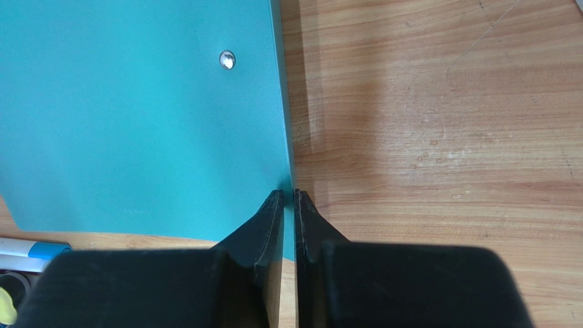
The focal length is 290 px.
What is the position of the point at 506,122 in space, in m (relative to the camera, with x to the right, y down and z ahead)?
(0.099, -0.018, 0.131)

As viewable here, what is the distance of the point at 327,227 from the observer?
0.09 meters

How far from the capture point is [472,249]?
34mm

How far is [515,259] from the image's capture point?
0.15 metres

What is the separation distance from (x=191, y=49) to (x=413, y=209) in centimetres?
14.1

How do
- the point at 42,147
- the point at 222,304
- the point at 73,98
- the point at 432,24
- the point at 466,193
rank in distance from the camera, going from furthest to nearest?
the point at 42,147 > the point at 73,98 > the point at 466,193 > the point at 432,24 > the point at 222,304

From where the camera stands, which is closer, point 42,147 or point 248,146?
point 248,146

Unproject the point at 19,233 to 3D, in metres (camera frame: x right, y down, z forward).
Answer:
(-0.224, 0.059, 0.242)

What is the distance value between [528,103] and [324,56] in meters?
0.09

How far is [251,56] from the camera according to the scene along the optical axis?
0.449 feet

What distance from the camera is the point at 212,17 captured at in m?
0.14

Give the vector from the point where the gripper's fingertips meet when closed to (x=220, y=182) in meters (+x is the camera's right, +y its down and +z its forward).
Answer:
(-0.038, -0.006, 0.022)

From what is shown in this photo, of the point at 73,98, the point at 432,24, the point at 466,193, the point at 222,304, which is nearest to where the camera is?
the point at 222,304

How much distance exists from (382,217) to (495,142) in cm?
6.6

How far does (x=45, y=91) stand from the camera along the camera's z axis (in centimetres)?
17.7

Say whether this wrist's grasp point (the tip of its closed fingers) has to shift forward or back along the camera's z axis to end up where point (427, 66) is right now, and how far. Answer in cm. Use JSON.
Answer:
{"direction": "back", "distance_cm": 2.0}

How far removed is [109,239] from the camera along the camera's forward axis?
0.721 feet

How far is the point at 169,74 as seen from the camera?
152mm

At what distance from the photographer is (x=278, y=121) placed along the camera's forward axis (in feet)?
0.47

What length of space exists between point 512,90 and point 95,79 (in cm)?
21.1

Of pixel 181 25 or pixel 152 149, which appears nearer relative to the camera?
pixel 181 25

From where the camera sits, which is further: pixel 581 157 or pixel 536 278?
pixel 536 278

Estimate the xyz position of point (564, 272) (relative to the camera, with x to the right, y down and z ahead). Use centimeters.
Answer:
(14.4, 5.7, 15.2)

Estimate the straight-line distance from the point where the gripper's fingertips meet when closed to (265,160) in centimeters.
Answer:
2.2

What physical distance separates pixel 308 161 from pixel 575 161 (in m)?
0.12

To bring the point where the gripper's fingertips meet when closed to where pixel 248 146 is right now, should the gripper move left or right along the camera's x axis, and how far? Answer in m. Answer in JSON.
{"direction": "left", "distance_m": 0.020}
